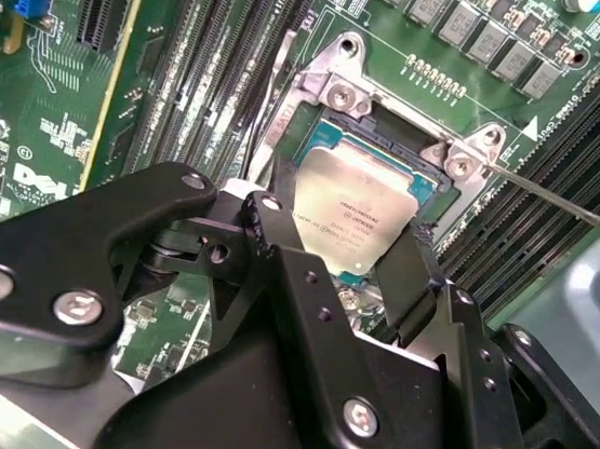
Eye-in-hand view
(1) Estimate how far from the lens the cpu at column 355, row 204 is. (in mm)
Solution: Somewhere near 145 millimetres.
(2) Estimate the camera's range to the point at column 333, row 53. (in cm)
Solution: It's roughly 12.9 centimetres from the lens.
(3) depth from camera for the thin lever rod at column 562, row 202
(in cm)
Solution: 10.7 centimetres.
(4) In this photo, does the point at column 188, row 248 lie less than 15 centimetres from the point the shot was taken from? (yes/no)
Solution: yes
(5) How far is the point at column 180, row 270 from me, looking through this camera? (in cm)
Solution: Estimated at 10.2 centimetres.
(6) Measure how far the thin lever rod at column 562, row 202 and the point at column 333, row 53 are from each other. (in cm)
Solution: 7.7 centimetres or so.
